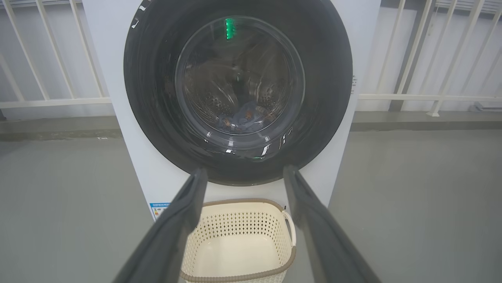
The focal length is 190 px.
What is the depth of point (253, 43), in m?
0.424
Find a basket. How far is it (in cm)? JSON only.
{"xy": [241, 247], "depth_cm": 58.8}
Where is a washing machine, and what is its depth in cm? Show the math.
Location: (251, 60)
Edge pixels: (114, 109), (354, 109)
Apparent span = 354 - 114 = 240 px
Physical span ≈ 58.5 cm
Distance from the camera = focal length * physical span / apparent span = 190 * 58.5 / 240 = 46.3 cm
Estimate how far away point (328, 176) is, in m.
0.584
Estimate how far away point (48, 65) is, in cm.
100.6
